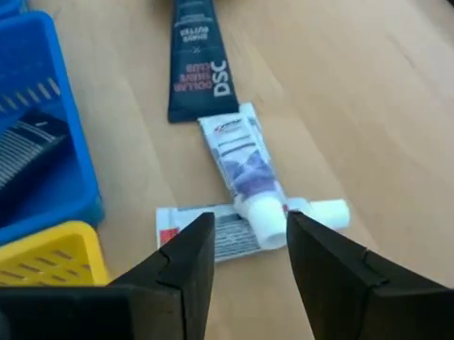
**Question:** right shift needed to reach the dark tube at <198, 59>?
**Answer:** no

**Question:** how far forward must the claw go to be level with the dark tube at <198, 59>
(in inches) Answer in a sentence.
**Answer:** The forward offset of the dark tube at <198, 59> from the gripper's fingertips along the approach axis is 4.5in.

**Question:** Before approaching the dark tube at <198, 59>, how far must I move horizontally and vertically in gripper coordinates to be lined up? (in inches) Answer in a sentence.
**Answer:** The alignment correction needed for the dark tube at <198, 59> in the gripper's frame is 1.0in left and 2.1in up.

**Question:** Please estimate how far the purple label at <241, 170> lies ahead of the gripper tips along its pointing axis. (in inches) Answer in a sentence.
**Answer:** The remaining forward travel before the fingers are even with the purple label at <241, 170> is 1.8in.

